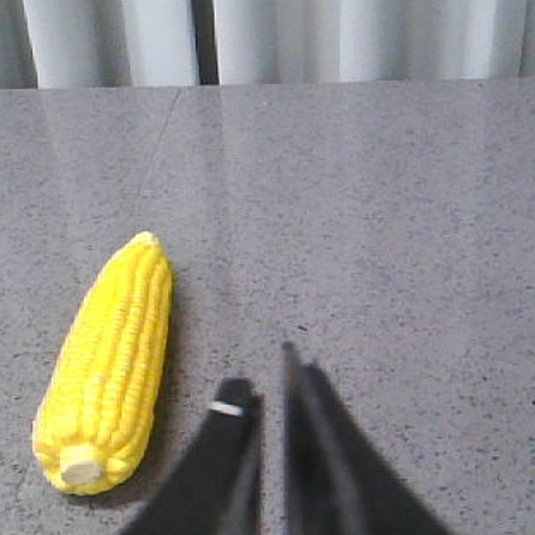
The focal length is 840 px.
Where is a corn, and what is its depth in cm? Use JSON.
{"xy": [91, 424], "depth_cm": 35.1}
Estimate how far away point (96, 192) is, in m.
0.614
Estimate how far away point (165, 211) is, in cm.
58.7
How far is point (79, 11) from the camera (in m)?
0.786
